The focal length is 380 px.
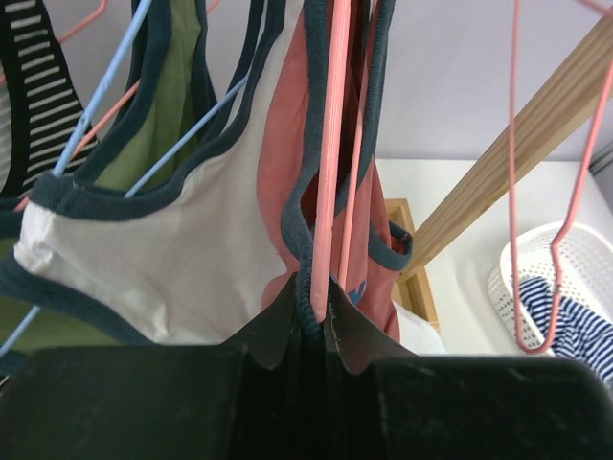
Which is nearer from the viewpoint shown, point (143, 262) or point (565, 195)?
point (143, 262)

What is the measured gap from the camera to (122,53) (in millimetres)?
181

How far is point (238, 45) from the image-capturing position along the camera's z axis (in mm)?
531

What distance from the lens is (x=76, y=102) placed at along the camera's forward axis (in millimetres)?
320

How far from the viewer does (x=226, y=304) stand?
0.429m

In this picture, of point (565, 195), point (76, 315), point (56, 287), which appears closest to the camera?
point (56, 287)

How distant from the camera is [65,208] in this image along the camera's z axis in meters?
0.183

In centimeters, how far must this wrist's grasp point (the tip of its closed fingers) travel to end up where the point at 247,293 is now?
32.1

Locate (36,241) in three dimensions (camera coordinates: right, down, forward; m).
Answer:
(-0.133, 0.005, 0.180)

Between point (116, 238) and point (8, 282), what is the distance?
59 millimetres

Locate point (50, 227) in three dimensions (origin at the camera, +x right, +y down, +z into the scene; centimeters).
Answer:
(-12.7, -0.1, 18.0)

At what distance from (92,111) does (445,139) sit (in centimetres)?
69.7

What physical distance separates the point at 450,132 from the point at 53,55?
65.7cm

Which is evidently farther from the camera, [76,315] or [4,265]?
[76,315]

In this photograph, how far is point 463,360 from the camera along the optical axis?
1.29 inches

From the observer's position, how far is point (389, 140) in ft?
2.422

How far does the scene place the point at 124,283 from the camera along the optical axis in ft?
0.835

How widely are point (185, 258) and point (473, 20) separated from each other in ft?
1.693

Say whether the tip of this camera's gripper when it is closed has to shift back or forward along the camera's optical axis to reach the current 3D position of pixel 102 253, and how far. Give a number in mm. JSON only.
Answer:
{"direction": "forward", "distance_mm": 71}

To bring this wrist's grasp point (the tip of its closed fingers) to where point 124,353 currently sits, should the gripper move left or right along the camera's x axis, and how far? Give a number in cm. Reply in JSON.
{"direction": "left", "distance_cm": 1.8}

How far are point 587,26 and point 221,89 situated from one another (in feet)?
1.863

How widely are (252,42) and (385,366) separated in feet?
0.970

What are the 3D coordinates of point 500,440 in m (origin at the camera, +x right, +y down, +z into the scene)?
(0.015, 0.016, 0.029)

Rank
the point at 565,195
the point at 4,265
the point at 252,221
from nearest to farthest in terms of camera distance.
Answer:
the point at 4,265, the point at 252,221, the point at 565,195

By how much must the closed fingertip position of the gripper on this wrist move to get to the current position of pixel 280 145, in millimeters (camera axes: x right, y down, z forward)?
(-18, -65, 54)

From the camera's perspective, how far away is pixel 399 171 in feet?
2.518

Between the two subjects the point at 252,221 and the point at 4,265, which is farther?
the point at 252,221
